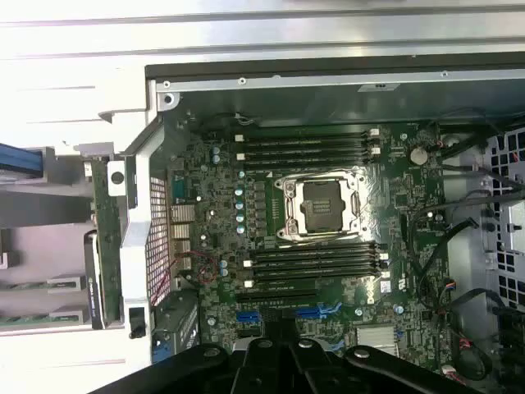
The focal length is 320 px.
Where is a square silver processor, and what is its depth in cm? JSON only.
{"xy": [323, 201], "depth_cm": 36.0}
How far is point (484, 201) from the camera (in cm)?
33.6
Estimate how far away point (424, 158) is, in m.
0.361
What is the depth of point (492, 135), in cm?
36.7
